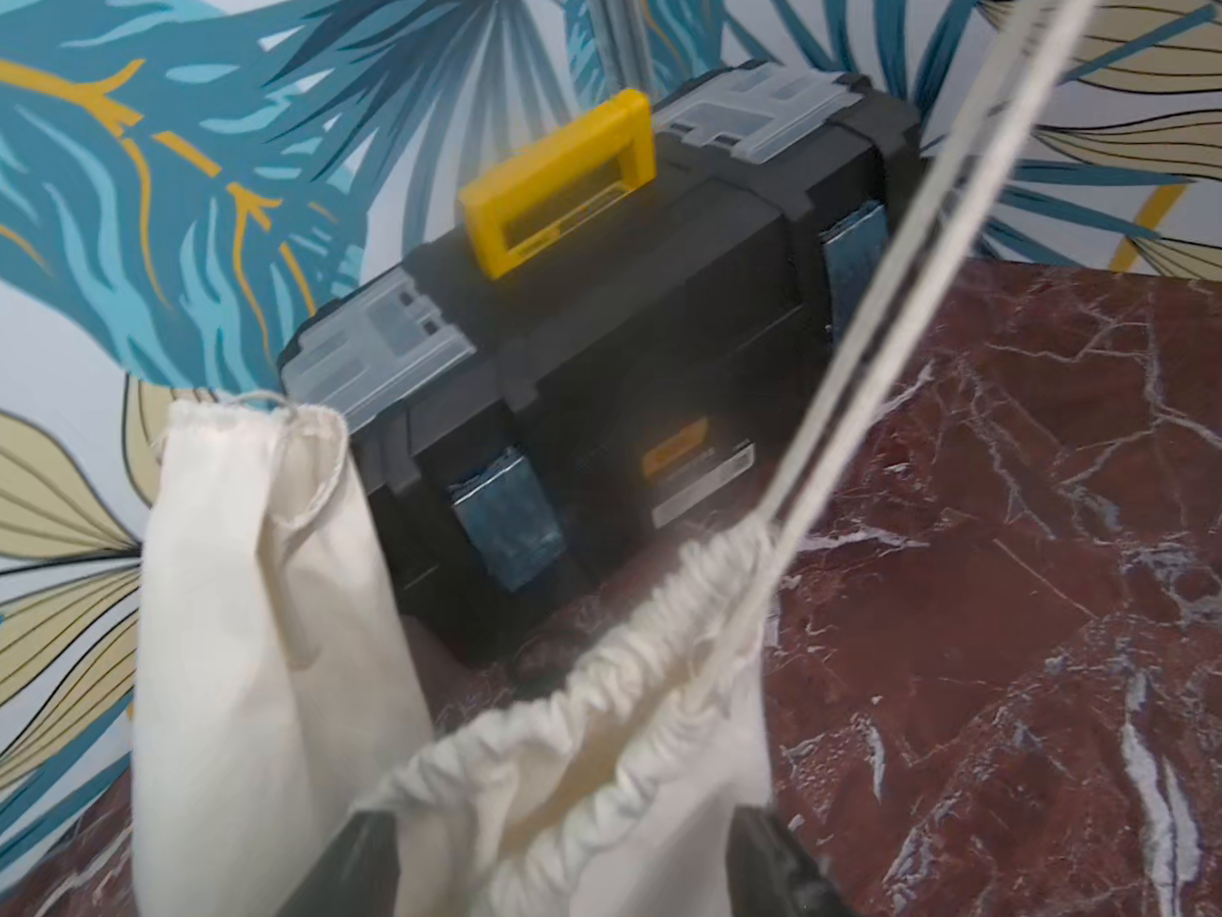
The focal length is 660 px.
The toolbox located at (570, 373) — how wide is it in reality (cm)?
about 25.1 cm
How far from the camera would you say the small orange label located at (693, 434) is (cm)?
about 41.7 cm
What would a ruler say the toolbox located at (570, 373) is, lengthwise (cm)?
about 37.0 cm
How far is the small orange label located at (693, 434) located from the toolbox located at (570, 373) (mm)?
about 108 mm
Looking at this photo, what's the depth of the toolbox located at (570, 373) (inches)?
about 13.7 in
